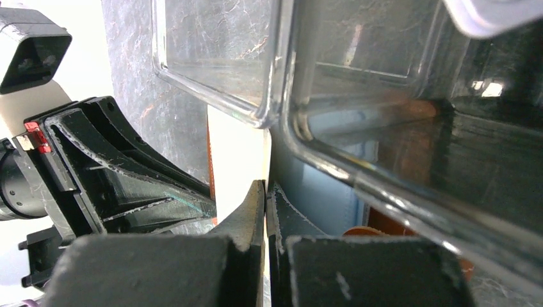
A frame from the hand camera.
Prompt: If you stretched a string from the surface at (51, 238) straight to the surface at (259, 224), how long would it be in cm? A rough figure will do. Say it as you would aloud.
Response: forty centimetres

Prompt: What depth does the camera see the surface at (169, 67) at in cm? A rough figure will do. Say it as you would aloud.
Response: twenty-seven centimetres

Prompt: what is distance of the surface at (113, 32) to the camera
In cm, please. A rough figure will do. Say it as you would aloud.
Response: forty-seven centimetres

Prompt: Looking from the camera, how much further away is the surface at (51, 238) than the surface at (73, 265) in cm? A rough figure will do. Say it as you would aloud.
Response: thirty-two centimetres

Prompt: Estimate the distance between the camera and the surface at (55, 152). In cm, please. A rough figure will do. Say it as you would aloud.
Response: seventeen centimetres

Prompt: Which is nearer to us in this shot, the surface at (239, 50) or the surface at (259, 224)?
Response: the surface at (259, 224)

